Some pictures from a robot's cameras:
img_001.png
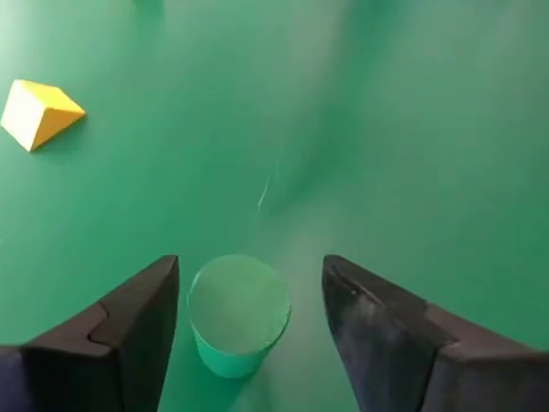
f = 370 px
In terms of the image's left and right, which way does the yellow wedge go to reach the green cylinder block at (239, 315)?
right
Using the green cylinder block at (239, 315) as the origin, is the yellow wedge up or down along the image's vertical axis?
up
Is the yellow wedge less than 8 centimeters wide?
Yes.
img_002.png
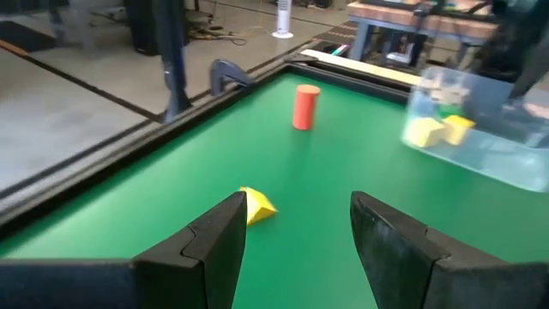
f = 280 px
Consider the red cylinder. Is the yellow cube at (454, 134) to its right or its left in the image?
right
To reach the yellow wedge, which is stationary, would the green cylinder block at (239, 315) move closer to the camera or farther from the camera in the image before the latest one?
farther
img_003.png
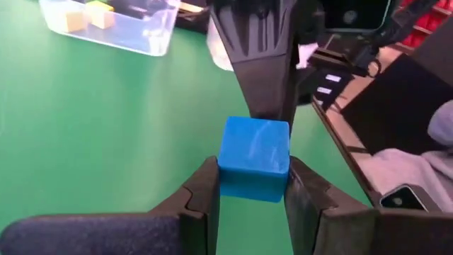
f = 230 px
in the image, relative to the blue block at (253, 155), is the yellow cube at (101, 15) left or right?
left
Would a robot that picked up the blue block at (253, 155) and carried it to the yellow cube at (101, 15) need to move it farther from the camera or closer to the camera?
farther
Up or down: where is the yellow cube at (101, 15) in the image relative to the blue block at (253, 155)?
up
